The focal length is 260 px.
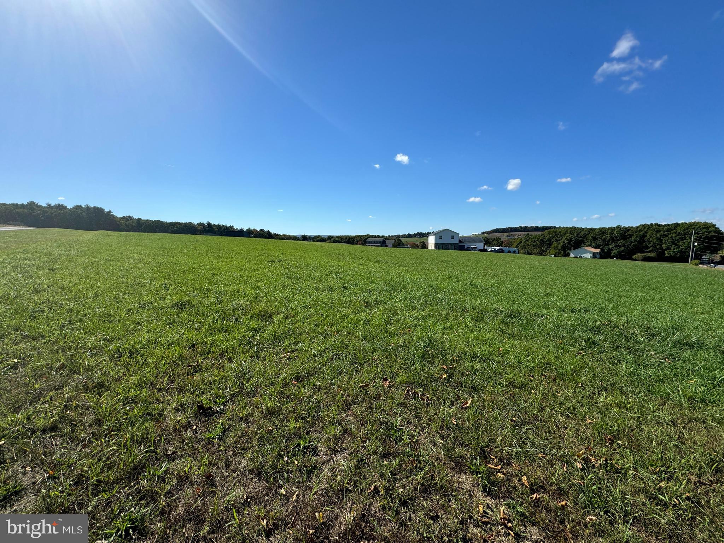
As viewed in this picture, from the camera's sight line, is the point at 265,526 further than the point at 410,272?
No

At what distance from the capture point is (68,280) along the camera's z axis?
772 centimetres

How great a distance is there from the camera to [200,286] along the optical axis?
328 inches

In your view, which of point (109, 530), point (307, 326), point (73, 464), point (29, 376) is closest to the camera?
point (109, 530)

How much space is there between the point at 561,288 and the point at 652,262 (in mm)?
70403

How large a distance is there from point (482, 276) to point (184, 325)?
14140 mm

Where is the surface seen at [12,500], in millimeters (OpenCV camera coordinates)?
(-2615, 1711, 1920)

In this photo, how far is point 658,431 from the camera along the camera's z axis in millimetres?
2881

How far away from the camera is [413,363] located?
13.8 ft

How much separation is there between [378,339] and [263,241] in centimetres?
3756

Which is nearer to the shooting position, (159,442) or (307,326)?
(159,442)

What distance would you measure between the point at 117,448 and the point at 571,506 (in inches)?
156

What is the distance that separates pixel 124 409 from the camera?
9.29 feet

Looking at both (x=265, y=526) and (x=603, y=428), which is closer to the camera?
(x=265, y=526)

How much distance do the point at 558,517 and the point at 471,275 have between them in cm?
1352

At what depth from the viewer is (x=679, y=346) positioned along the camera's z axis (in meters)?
5.39

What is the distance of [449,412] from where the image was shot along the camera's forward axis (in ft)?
10.2

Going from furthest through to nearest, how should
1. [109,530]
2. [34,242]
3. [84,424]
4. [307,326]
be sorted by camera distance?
1. [34,242]
2. [307,326]
3. [84,424]
4. [109,530]

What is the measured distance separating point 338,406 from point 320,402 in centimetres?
23

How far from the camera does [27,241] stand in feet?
63.6

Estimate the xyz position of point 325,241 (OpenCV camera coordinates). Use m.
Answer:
(-9.93, -8.09, 70.38)

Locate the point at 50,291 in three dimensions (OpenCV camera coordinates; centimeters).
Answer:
(-803, 52, 661)

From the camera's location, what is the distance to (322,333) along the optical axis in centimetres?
521
